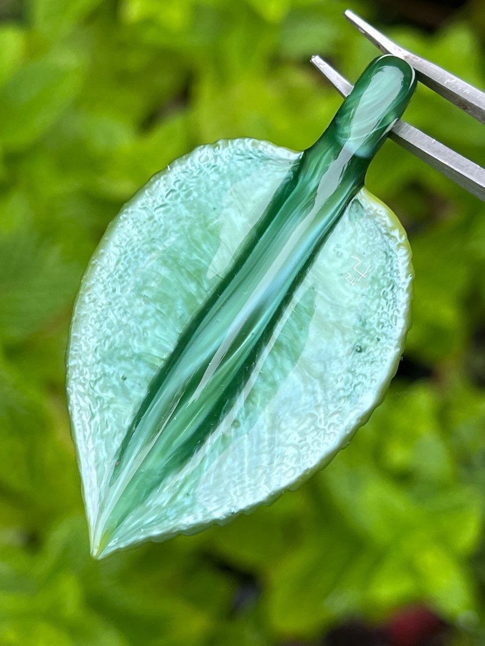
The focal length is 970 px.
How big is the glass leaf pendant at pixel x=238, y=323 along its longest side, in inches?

2.1 inches

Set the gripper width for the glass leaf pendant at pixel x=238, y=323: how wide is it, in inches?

1.2 inches

